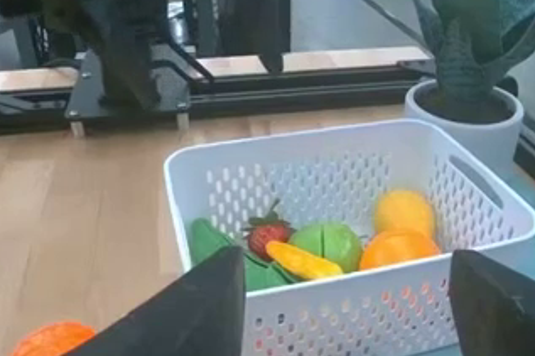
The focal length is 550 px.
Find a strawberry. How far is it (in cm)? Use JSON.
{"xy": [269, 230], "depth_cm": 37.6}
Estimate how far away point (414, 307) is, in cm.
29.3
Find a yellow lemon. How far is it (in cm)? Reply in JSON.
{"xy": [404, 208], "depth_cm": 38.7}
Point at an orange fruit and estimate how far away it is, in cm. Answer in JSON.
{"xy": [395, 247], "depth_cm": 33.8}
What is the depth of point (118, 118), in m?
0.565
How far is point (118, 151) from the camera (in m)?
0.541
